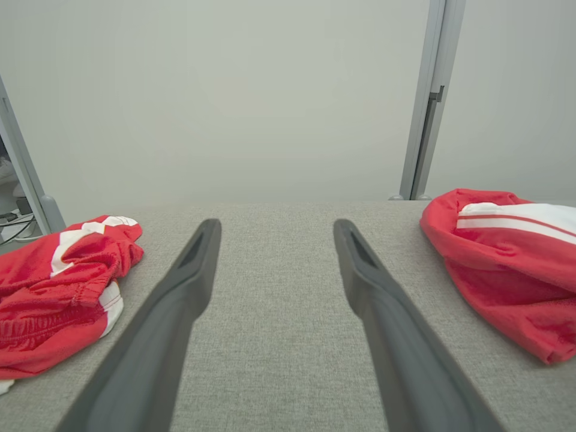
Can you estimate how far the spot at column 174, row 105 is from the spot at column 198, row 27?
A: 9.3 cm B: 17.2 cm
B
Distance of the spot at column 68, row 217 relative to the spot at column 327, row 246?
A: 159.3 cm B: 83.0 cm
B
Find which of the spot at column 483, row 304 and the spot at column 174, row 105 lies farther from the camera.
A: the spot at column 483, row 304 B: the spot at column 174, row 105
B
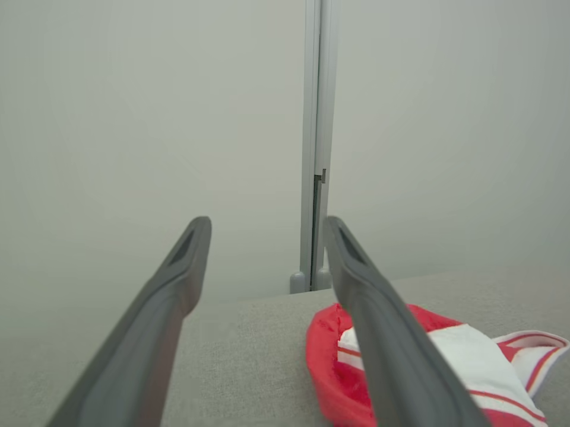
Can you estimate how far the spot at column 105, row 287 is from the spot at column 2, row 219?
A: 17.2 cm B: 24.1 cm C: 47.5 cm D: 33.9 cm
B
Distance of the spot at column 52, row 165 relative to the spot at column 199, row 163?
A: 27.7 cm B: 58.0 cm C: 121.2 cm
A
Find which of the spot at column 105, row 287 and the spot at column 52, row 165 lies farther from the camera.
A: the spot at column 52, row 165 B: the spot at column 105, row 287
B
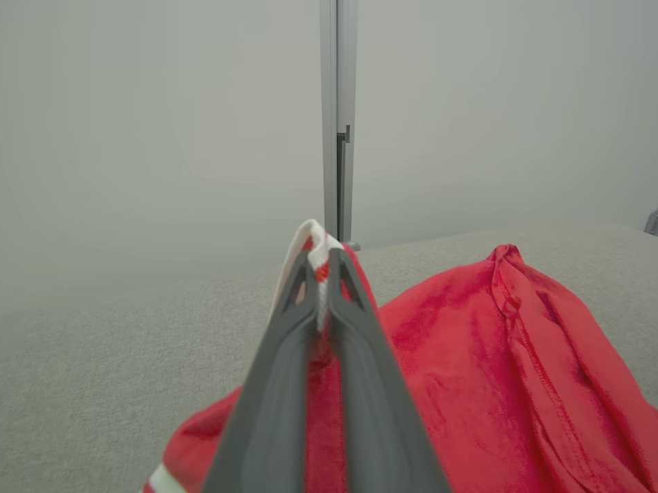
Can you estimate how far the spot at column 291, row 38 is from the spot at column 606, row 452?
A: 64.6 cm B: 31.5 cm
A
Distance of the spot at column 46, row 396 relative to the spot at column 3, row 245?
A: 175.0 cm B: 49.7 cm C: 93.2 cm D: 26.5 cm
B
